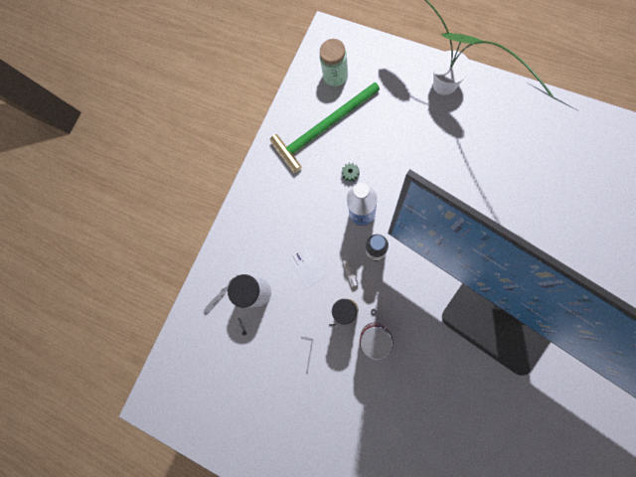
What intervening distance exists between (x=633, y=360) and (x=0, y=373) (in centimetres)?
244.8

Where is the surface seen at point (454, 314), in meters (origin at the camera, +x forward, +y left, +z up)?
(0.866, -0.312, -0.174)

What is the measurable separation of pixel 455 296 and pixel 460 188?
0.858 feet

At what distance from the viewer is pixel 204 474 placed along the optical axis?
1.664 meters

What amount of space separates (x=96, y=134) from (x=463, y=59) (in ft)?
6.181

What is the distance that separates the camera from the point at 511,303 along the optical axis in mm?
647

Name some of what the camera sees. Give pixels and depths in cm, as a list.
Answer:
- jar (334,62): 90.2 cm
- hammer (319,128): 96.5 cm
- can (345,311): 77.6 cm

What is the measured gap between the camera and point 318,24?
1040mm

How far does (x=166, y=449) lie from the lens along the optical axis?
1.701m

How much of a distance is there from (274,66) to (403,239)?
1.538 m

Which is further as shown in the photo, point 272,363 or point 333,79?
point 333,79

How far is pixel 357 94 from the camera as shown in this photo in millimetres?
969

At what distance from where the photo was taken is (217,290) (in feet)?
3.135

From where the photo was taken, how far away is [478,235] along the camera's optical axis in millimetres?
445

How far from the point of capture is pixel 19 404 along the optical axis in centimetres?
182.2

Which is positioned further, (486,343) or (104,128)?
(104,128)

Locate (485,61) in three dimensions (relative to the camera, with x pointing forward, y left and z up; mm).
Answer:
(1803, -796, 843)

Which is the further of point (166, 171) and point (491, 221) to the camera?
point (166, 171)
